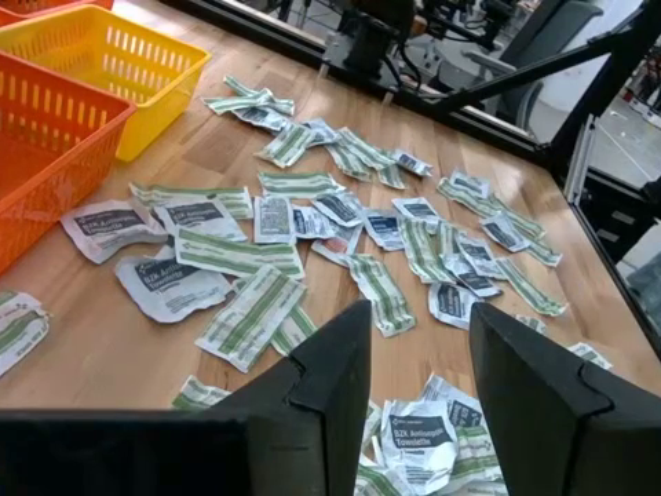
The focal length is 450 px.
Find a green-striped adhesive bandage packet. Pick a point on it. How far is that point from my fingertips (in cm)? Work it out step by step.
Where the fingertips would meet: pixel (424, 329), depth ≈ 11.0 cm
Green-striped adhesive bandage packet: pixel (244, 325), depth ≈ 27.6 cm
Forward = object depth - fingertip depth = 27.6 - 11.0 = 16.6 cm
Right of the fingertips ≈ -9.6 cm
Down from the fingertips ≈ 2.7 cm
Straight-line distance = sqrt(forward^2 + right^2 + down^2) = sqrt(16.6^2 + (-9.6)^2 + 2.7^2) = 19.4 cm
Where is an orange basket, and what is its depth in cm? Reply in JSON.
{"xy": [29, 124], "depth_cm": 30.9}
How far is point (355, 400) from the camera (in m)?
0.082
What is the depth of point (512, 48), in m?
2.676
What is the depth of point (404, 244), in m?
0.419
